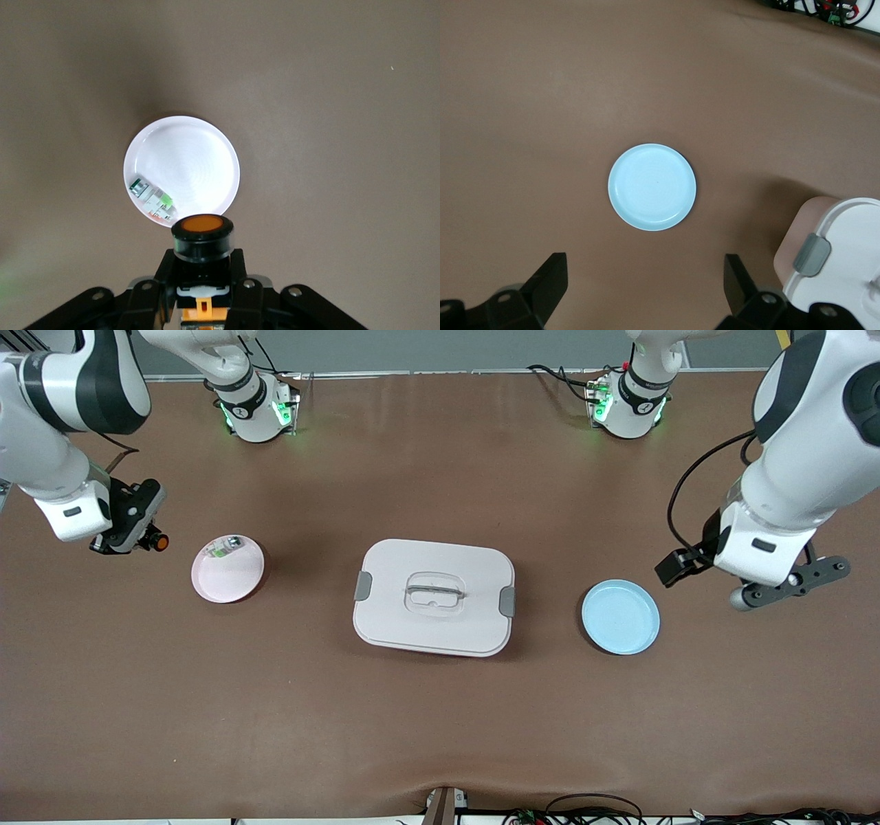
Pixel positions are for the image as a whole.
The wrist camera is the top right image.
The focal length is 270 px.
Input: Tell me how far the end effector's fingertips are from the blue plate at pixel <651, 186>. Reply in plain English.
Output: 40.7 centimetres.
